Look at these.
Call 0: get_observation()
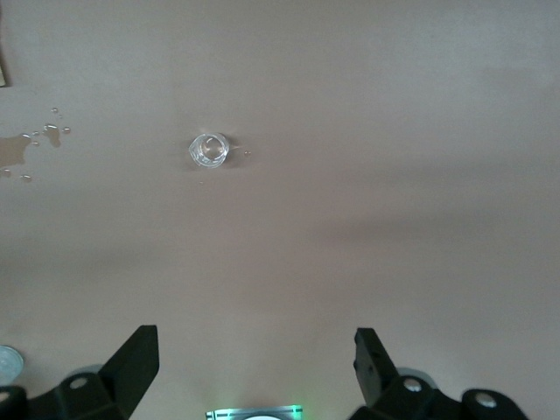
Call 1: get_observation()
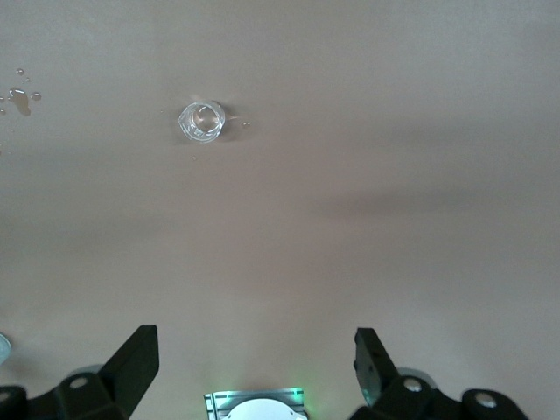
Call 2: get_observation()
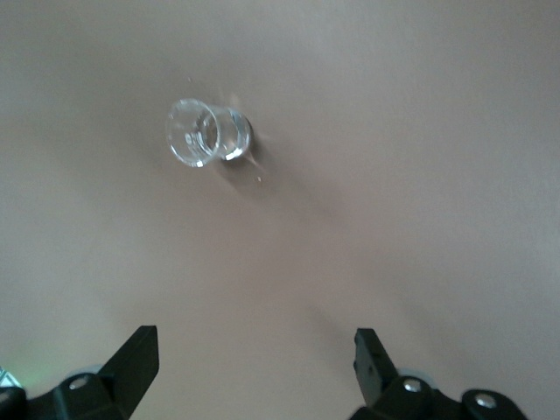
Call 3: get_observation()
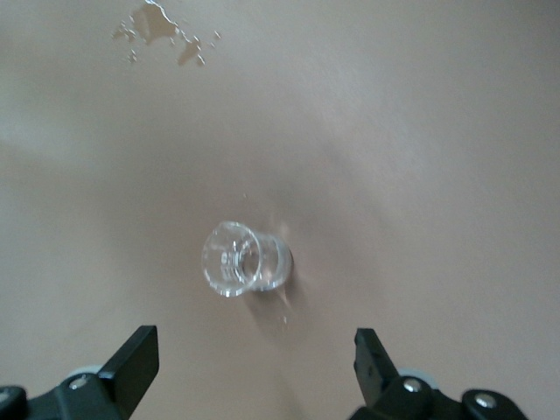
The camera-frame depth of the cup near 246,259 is 28.7cm.
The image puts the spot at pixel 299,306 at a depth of 26.7cm.
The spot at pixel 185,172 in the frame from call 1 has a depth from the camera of 49.0cm.
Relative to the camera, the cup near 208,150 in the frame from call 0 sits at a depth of 52.9cm.
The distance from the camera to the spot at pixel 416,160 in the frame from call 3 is 25.1cm.
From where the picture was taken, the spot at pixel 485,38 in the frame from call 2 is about 23.1cm away.
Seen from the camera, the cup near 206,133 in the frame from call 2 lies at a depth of 30.7cm.
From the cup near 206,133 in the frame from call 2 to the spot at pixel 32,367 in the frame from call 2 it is 46.6cm.
